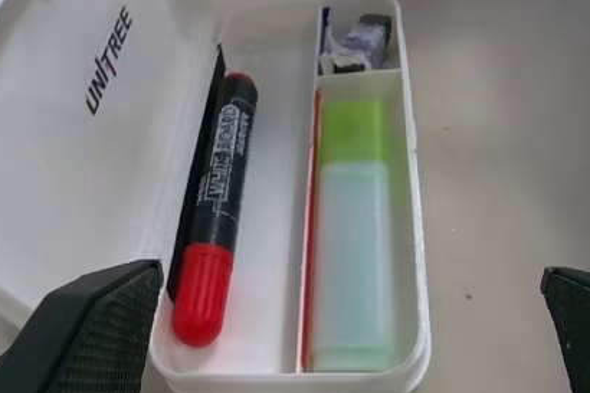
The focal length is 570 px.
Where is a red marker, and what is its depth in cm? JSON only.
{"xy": [200, 305], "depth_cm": 17.9}
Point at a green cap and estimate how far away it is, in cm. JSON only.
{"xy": [353, 125], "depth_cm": 22.2}
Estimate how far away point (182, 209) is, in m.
0.203
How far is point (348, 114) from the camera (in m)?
0.226
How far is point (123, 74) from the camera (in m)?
0.189
